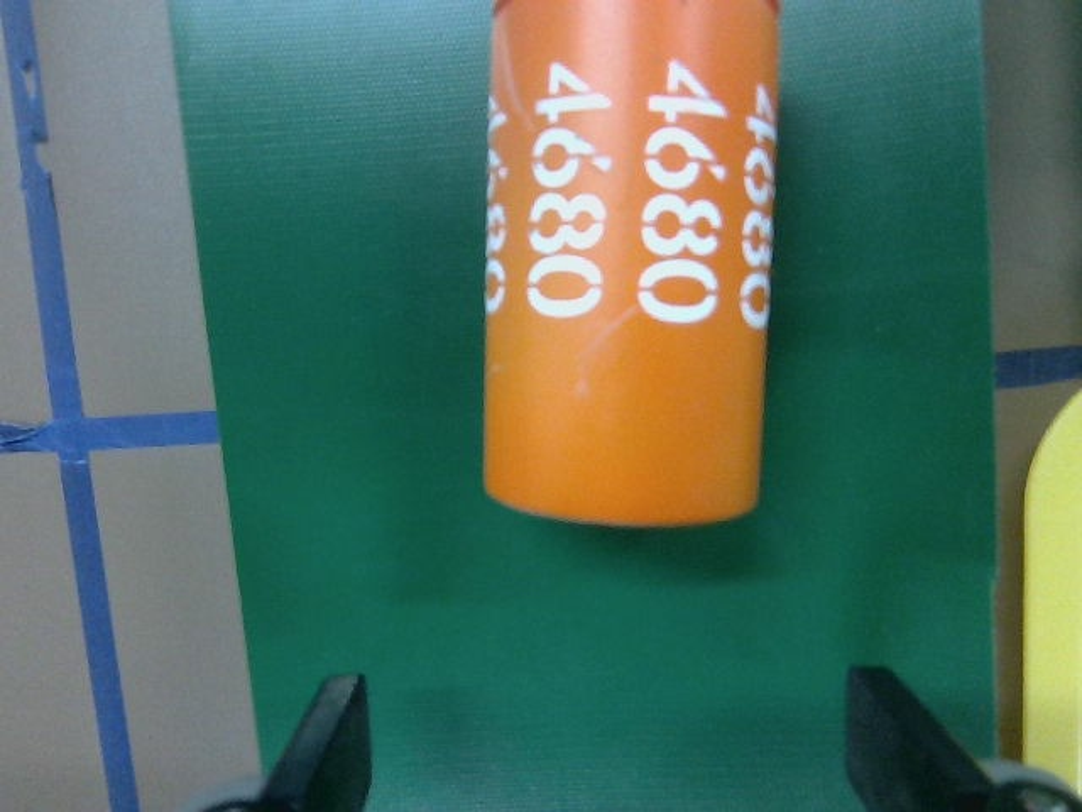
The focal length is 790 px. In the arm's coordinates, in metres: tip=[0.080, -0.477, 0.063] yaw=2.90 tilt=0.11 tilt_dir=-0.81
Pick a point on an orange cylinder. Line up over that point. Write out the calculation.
Orange cylinder: at (633, 109)
Where the gripper would land: (602, 689)
Error right in the image: about 0.007 m
Error up in the image: about 0.102 m
Image right, in the arm's axes = (cos(yaw), sin(yaw)) = (cos(2.90), sin(2.90)) = (-0.971, 0.239)
Image up, in the arm's axes = (-sin(yaw), cos(yaw)) = (-0.239, -0.971)
Move = error right * image right + error up * image up = 0.007 * (-0.971, 0.239) + 0.102 * (-0.239, -0.971) = (-0.031, -0.097) m
Goal = tip + move = (0.080, -0.477) + (-0.031, -0.097) = (0.049, -0.574) m
Distance to move = sqrt((-0.031)^2 + (-0.097)^2) = 0.102 m
Lined up before moving (within 0.02 m)? 0.102 >= 0.02, so no
